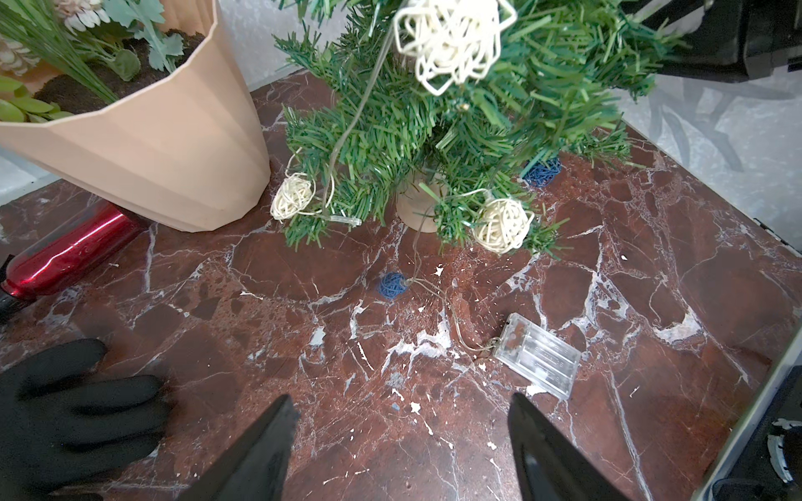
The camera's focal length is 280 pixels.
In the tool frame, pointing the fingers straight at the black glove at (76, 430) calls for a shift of 28 cm to the left and 16 cm down.
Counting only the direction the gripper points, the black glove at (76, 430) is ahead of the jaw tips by 9 cm.
